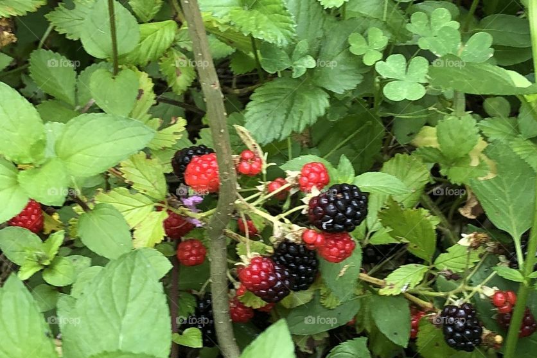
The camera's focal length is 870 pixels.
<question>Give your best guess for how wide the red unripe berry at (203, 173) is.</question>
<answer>About 0.013 metres, judging by the image.</answer>
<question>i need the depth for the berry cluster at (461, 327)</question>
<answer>It's about 0.320 metres away.</answer>
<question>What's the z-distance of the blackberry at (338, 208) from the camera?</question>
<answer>0.298 metres from the camera.</answer>
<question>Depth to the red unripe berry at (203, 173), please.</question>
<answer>Somewhere near 0.312 metres.</answer>
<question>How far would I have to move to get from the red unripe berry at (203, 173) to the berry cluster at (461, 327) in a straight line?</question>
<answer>I'd say 0.110 metres.</answer>
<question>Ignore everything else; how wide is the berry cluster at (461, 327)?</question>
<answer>0.014 metres or so.</answer>
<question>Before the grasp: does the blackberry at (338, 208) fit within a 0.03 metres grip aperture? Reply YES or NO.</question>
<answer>YES</answer>
